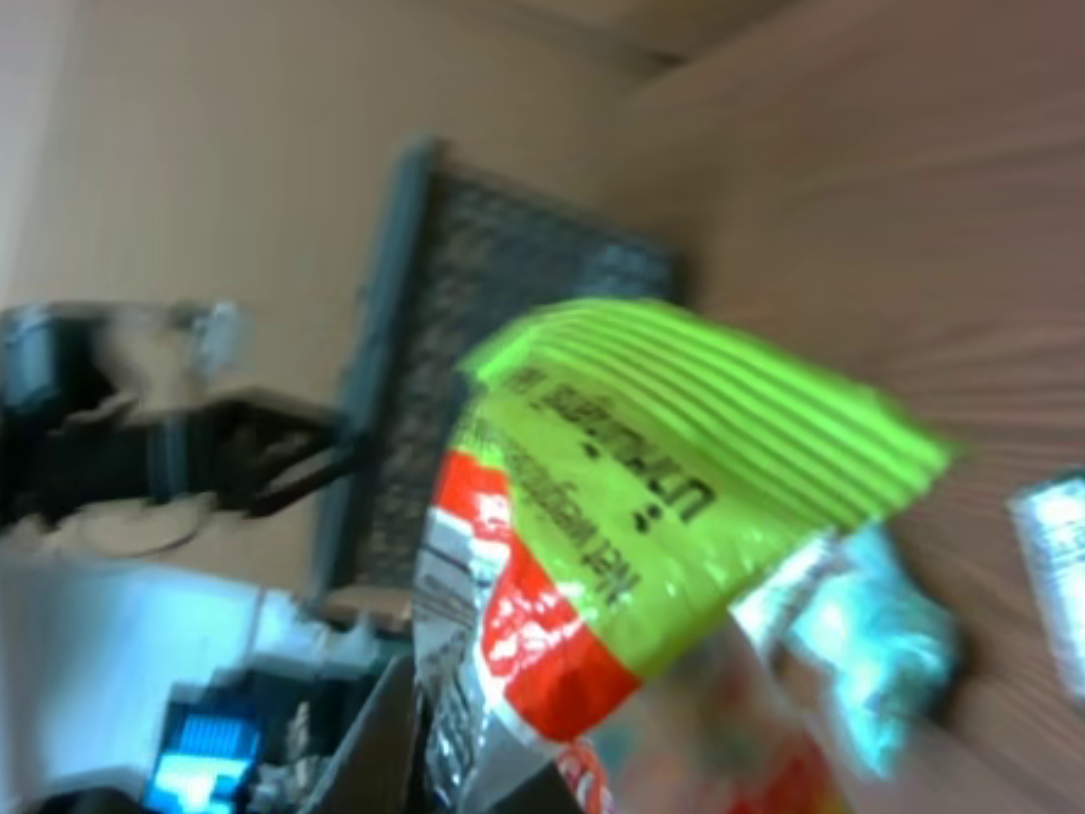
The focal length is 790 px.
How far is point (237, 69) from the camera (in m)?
0.89
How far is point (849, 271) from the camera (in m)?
0.48
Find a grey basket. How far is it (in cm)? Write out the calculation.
Pixel: (491, 252)
Edge pixels: (371, 583), (550, 201)
Size in pixels = √((550 - 371)² + (583 - 201)²) = 422 px
Actual size ≈ 35.8 cm
Distance = focal length × actual size / size in pixels = 790 × 35.8 / 422 = 67.0 cm
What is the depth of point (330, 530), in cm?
64.9
